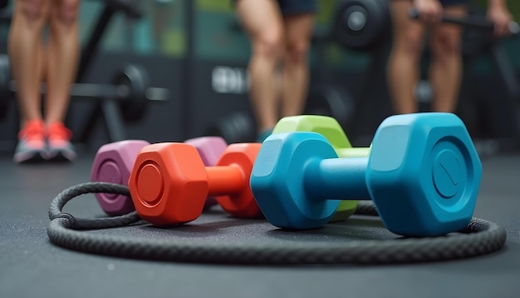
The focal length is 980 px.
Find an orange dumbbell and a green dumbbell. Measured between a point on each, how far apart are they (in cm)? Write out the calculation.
Orange dumbbell: at (191, 182), depth: about 98.2 cm
Green dumbbell: at (333, 139), depth: about 111.0 cm
Difference in the image plane: about 15.9 cm
Depth difference = 111.0 - 98.2 = 12.8 cm
Total distance = sqrt(difference in the image plane^2 + depth difference^2) = sqrt(15.9^2 + 12.8^2) = 20.4 cm
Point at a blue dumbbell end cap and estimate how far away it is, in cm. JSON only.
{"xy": [424, 174], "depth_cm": 86.9}
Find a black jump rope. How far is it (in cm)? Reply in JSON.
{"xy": [260, 252], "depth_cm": 80.8}
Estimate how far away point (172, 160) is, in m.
0.977
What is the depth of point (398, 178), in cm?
86.1
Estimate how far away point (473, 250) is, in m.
0.843
